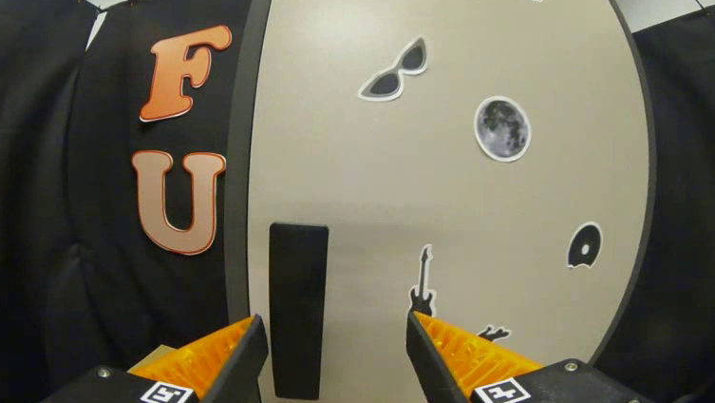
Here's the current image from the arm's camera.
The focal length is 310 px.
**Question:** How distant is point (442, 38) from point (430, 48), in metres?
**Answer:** 0.014 meters

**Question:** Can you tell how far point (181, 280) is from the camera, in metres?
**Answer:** 0.653 meters

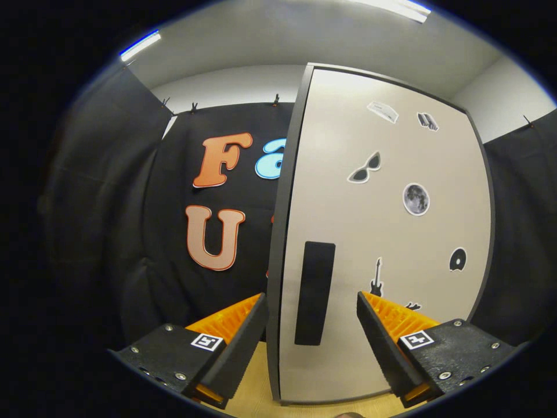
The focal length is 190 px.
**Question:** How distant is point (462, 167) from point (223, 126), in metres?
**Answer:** 0.958 meters

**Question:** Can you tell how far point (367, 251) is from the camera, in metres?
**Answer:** 0.179 meters

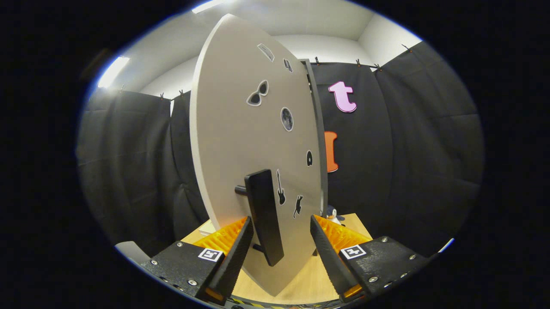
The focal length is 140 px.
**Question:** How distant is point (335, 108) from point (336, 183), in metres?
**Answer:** 0.570 meters

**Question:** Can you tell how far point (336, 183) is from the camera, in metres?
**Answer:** 0.874 meters

